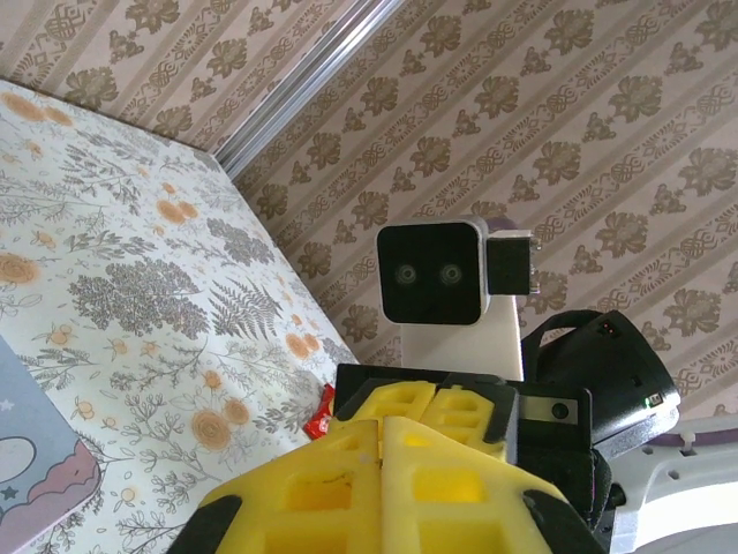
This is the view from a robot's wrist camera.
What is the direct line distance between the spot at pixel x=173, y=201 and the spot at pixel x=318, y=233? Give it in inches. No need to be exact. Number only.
11
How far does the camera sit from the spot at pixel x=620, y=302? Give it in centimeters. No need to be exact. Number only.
64
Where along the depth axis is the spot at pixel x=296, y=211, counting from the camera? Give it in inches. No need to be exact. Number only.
32
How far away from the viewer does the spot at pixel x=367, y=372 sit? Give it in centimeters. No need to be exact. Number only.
19
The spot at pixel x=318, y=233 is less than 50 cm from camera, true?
no
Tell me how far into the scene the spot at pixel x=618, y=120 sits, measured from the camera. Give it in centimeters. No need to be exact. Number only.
64
